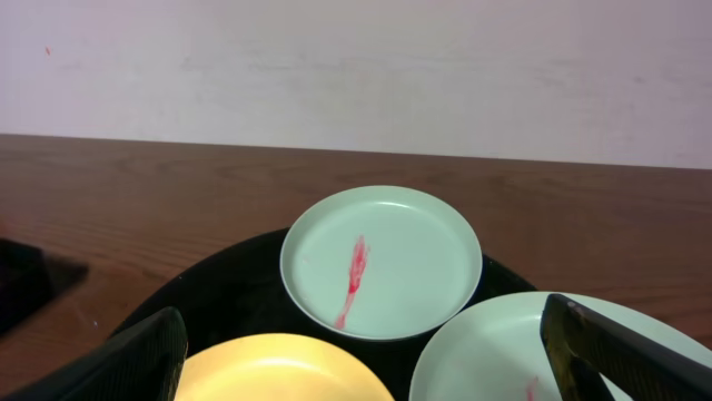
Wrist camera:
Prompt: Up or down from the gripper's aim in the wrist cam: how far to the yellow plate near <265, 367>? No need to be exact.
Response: Down by 153 mm

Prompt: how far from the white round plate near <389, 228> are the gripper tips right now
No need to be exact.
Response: 289 mm

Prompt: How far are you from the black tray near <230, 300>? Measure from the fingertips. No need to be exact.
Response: 266 mm

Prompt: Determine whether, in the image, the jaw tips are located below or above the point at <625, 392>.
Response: Above

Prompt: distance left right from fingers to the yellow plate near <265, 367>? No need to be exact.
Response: Left by 66 mm

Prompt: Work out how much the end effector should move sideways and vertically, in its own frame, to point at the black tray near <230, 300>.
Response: Left by 113 mm, then down by 150 mm

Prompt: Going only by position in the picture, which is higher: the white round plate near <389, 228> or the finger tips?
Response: The white round plate near <389, 228>

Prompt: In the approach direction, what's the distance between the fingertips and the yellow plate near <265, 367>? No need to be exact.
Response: 119 mm

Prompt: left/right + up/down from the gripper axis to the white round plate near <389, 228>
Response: Right by 37 mm, then down by 116 mm

